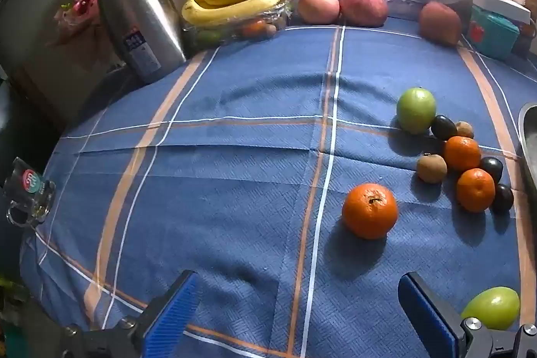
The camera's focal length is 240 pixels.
Prompt: Could you figure out which of the steel kettle and the green fruit at pixel column 417, row 104 is farther away?
Response: The steel kettle.

Prompt: For a two-finger grasp, how wide is the orange at pixel column 370, row 211? Round it.
Response: About 4 cm.

Prompt: What's the camera depth reading for the brown fruit at pixel column 432, row 170? Round it.
Response: About 17 cm.

